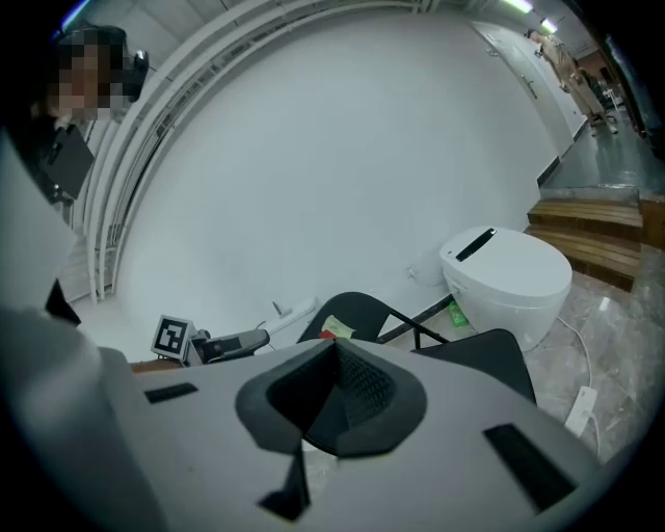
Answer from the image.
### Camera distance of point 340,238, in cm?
99.1

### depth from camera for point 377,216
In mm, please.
945

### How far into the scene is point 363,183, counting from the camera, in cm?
90.2

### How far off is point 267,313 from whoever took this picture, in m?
1.149

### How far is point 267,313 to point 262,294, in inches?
6.4

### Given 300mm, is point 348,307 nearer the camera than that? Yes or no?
No.

